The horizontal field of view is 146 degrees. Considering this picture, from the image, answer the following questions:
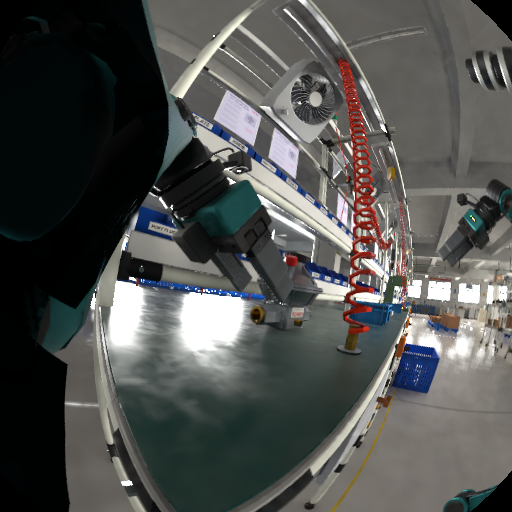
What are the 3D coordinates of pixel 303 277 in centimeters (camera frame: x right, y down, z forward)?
(8.7, 3.9, 36.0)

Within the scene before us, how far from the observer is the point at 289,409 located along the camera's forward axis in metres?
0.11

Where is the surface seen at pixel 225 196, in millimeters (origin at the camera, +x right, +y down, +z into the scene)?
(-25, -48, 156)

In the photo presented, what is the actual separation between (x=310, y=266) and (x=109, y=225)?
0.75 m

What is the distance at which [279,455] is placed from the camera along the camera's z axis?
0.06 m

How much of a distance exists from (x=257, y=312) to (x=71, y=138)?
0.36 m

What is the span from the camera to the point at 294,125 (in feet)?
2.69

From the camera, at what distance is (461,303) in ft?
33.29

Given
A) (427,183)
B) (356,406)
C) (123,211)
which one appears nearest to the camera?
(123,211)

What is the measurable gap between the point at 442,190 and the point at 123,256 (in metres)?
4.55

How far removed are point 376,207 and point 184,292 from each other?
18.529 feet

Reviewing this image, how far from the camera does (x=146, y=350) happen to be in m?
0.15

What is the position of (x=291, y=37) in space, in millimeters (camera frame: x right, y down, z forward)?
(423, -2602, 1344)

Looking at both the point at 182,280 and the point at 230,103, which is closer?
the point at 182,280

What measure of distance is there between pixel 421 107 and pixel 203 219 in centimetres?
361.2

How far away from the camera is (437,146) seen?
2.18 meters

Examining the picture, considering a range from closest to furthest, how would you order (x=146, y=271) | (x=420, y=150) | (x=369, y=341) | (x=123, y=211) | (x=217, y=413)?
(x=123, y=211)
(x=217, y=413)
(x=146, y=271)
(x=369, y=341)
(x=420, y=150)

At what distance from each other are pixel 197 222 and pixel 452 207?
5731 millimetres

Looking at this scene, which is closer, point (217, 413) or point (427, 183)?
point (217, 413)

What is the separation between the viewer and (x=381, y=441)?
62.7 cm

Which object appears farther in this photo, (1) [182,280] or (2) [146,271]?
(1) [182,280]

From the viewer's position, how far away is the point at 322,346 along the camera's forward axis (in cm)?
27.8

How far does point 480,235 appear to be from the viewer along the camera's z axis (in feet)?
0.77
